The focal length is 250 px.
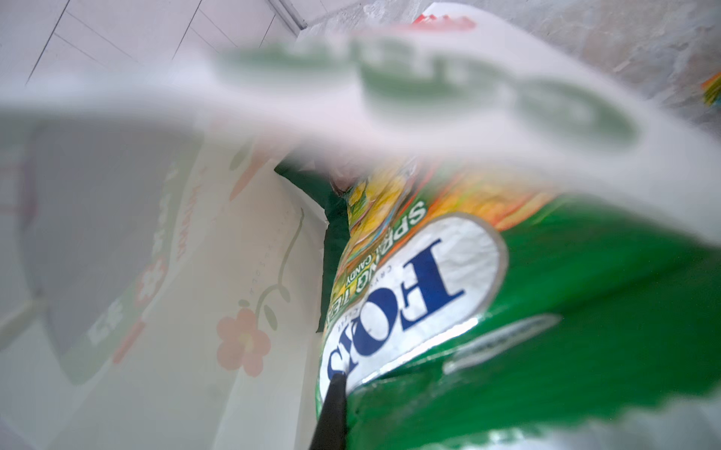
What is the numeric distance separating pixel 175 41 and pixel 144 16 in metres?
0.05

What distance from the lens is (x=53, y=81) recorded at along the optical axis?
1.330ft

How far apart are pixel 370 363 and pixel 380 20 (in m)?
0.50

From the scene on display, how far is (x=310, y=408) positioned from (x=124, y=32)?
634 mm

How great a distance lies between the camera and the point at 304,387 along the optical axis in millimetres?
192

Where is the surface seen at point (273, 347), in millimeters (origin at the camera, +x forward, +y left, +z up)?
(188, 55, -74)

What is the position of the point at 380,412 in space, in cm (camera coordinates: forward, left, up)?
(7.0, -0.9, -4.4)

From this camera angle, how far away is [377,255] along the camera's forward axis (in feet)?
0.37

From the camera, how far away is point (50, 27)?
1.275 feet

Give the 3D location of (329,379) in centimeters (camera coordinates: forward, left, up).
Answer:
(9.9, 0.7, -5.1)

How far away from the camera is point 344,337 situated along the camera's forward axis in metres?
0.10

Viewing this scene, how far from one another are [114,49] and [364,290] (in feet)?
2.05

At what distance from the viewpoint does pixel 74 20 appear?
0.40 meters

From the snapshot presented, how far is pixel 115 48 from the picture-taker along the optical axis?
438 millimetres

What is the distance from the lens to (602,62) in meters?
0.21

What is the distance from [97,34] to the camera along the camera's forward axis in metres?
0.42

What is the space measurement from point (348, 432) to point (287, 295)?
159 millimetres
